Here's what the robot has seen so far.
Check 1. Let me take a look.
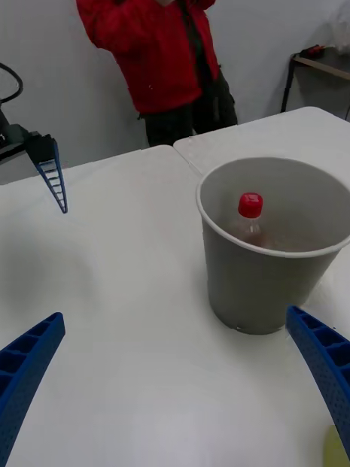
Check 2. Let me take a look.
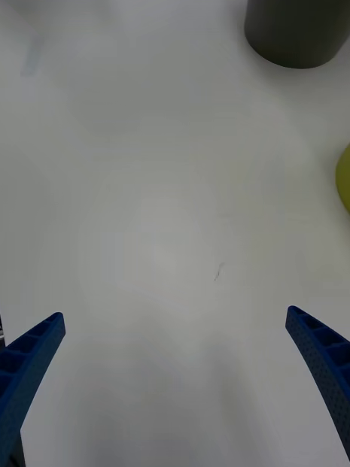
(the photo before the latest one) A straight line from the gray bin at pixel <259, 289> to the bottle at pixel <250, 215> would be 11 cm long.
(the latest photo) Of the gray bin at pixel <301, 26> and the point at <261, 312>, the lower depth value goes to the point at <261, 312>.
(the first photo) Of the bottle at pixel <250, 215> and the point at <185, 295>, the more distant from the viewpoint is the point at <185, 295>.
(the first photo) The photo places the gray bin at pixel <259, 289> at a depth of 37 cm.
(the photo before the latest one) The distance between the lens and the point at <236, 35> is 162 cm.
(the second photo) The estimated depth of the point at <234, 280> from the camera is 34 cm.
